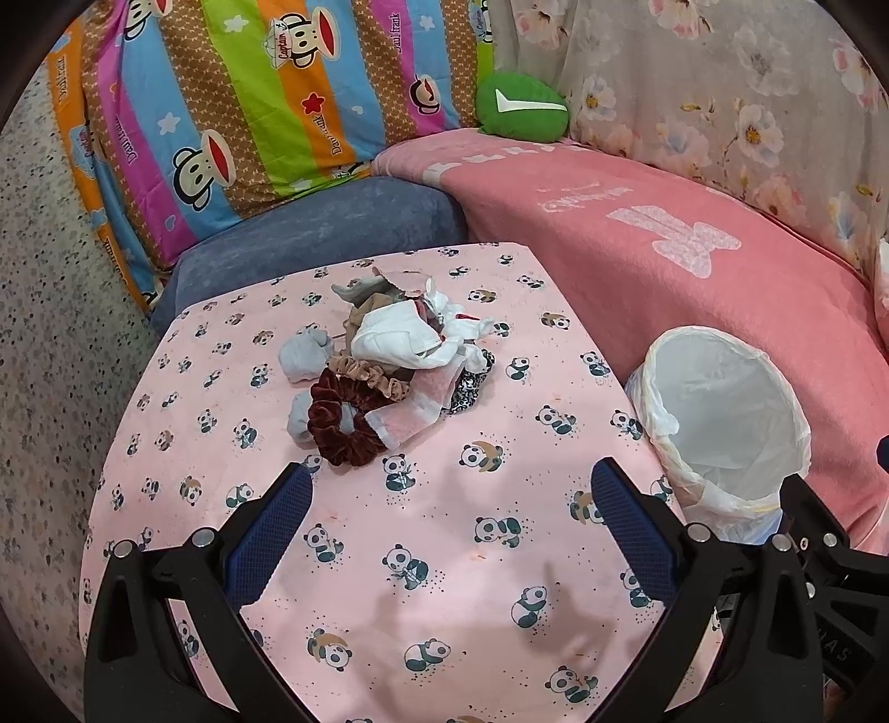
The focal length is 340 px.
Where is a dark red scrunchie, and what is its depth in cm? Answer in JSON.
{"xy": [356, 447], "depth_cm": 27.3}
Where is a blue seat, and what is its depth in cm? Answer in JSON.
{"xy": [381, 214], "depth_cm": 73.7}
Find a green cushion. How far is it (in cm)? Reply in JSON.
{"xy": [504, 96], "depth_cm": 96.0}
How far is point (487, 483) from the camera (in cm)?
26.4
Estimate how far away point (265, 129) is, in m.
0.663
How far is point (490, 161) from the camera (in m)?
0.778
